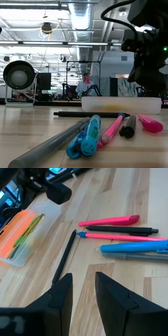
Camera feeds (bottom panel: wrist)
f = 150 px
how far forward along the approach axis is the grey pen near (164,259) relative to the finger tips
[centimetres] Answer in JSON.
=> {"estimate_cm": 7.7}
Check: the grey pen near (164,259) lies to the left of the end effector? Answer in JSON.
=> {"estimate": false}
